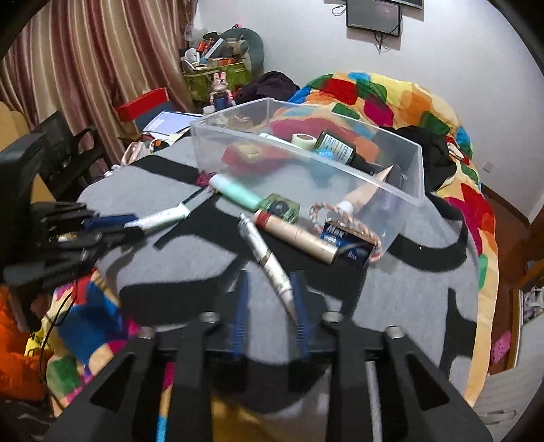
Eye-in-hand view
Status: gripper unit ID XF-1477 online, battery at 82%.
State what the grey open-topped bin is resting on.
The grey bin is resting on the dark table with light dashed markings.
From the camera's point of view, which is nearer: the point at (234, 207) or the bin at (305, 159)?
bin at (305, 159)
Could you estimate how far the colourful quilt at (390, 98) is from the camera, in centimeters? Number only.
62.6
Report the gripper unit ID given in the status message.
The gripper unit ID is XF-1477.
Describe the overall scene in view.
A dark round table with light dashed markings holds a grey open-topped bin and a scatter of small objects, some of them long and pen-like. Colourful patchwork fabric lies around the table, and more items sit in the background near a pale wall. Dark gripper parts are visible at the left and along the bottom edge.
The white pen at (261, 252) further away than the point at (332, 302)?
Yep
